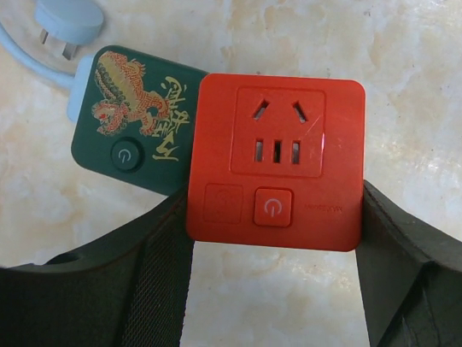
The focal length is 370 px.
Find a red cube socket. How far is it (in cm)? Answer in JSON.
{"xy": [277, 161], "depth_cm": 12.6}
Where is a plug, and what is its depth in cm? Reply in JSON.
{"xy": [68, 15], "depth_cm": 21.9}
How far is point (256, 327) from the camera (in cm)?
24.5
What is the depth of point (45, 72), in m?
0.23
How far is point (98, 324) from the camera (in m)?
0.06
